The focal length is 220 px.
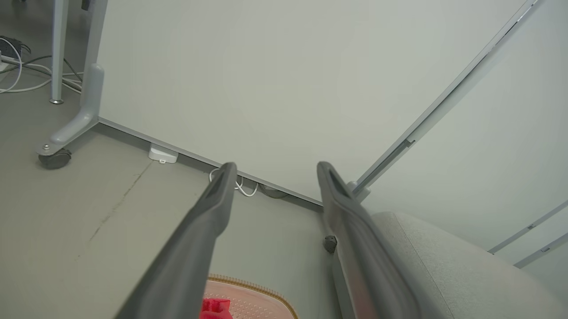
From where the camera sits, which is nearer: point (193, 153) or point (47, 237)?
point (47, 237)

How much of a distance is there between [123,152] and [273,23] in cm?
63.0

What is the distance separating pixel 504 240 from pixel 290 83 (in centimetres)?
160.8

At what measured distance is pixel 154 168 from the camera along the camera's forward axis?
28.52 inches

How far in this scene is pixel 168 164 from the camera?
0.771 metres

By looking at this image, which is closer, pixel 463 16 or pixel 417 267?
pixel 417 267

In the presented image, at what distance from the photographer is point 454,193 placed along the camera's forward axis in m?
0.977

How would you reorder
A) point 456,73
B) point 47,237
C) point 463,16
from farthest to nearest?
point 456,73, point 463,16, point 47,237

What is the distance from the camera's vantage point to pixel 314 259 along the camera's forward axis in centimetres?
78.6

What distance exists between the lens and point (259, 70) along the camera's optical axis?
627 millimetres

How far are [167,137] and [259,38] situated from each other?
0.440 meters

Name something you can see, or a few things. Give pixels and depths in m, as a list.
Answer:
- seat (443, 275): 0.469 m

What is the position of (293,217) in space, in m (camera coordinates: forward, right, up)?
(0.905, 0.040, -0.271)

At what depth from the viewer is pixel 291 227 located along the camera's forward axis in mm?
855

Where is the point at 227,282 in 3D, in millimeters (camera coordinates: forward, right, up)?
(419, -112, -256)

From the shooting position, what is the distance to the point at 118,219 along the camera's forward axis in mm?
544

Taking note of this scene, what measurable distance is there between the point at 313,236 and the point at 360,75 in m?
0.628

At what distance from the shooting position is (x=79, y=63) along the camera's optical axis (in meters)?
0.923
